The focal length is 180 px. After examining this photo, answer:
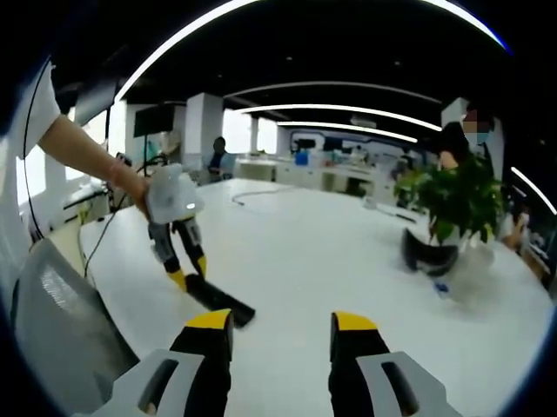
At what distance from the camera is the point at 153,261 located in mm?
344

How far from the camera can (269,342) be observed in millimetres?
210

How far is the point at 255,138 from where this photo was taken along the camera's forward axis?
4886mm

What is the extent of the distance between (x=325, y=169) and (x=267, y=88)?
2.165 m

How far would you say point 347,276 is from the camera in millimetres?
355

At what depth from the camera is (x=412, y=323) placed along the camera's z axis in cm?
22.0

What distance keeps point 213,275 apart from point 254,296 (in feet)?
0.318

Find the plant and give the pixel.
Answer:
(452, 195)

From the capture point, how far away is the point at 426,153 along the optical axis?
3448mm

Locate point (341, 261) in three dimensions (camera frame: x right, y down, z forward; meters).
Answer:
(0.144, 0.089, 0.410)

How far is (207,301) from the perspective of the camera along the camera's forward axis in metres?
0.258

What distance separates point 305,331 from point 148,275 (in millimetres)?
317

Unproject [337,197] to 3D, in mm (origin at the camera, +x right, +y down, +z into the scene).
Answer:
(327, -147, 1014)

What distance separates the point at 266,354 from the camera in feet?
0.631

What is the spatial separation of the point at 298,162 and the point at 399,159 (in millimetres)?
1853

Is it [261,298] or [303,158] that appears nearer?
[261,298]

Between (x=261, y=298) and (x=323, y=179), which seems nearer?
(x=261, y=298)

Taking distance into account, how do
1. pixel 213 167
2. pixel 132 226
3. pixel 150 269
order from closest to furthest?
pixel 150 269 → pixel 132 226 → pixel 213 167

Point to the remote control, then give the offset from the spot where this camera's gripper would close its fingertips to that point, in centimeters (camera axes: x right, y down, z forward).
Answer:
(220, 301), offset (-10.3, 6.6, 12.9)

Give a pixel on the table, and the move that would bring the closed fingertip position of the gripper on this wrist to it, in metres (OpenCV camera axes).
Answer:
[322, 252], offset (0.093, 0.016, 0.314)
